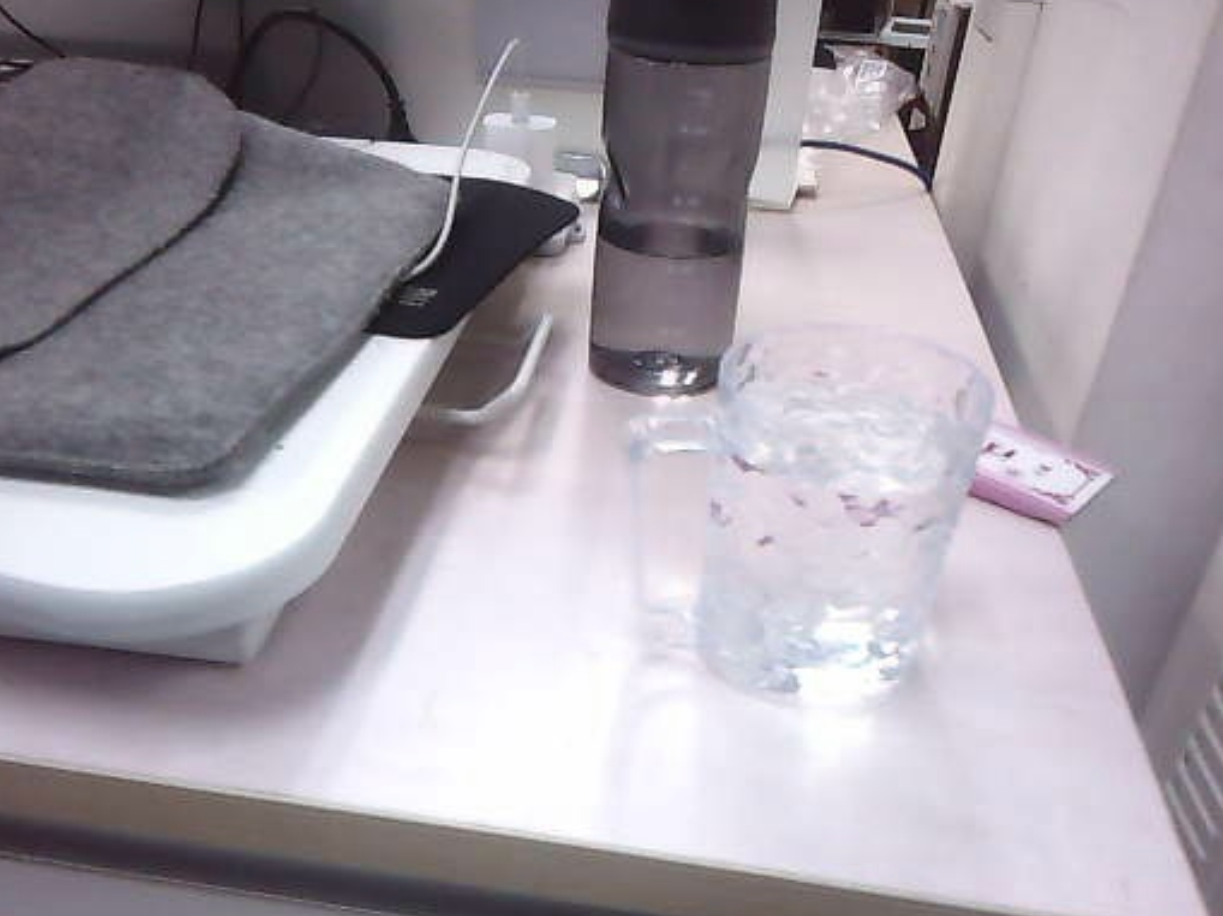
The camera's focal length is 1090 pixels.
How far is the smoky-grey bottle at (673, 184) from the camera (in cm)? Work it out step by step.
True size: about 6.4 cm
Endpoints: (607, 181), (748, 189)
Size in pixels = sqrt((748 - 607)^2 + (189 - 181)^2) = 141 px
Distance = focal length * true size / size in pixels = 1090 * 6.4 / 141 = 49.5 cm
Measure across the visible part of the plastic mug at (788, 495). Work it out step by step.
True size: about 11.7 cm
Endpoints: (734, 682), (838, 327)
Size in pixels = sqrt((838 - 734)^2 + (682 - 327)^2) = 370 px
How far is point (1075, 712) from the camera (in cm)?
34.9
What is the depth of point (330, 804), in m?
0.305
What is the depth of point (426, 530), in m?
0.422
